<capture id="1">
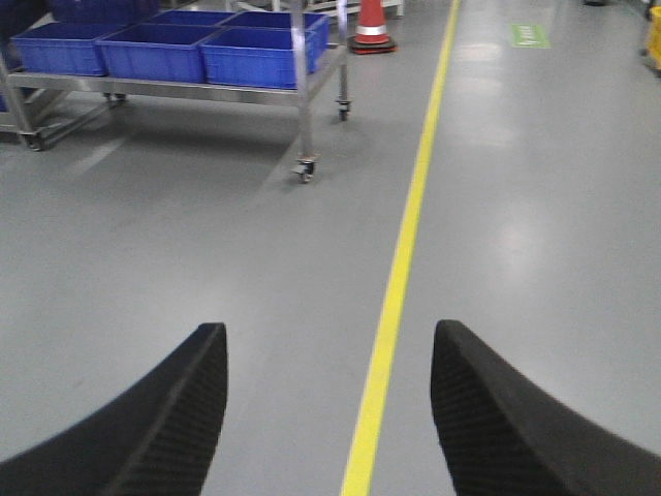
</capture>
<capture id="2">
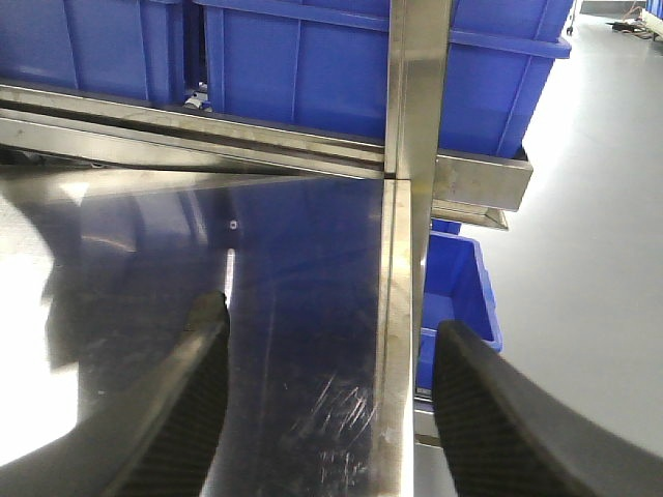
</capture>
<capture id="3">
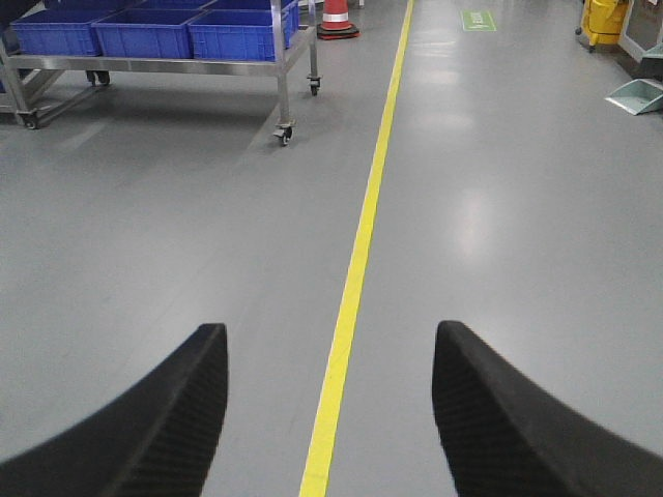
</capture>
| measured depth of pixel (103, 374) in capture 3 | 1.40 m |
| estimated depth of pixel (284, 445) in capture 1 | 1.26 m |
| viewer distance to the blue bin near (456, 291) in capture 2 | 1.35 m |
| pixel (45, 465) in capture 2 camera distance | 0.07 m |
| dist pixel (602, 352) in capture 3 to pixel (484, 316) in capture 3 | 0.32 m |
